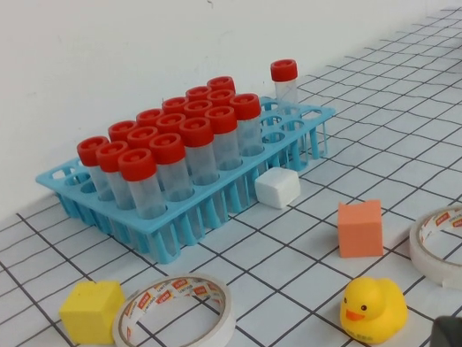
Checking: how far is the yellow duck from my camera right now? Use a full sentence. Relative to the camera, the yellow duck sits at a depth of 38 centimetres.
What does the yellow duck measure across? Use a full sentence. The physical width of the yellow duck comes out to 5 centimetres.
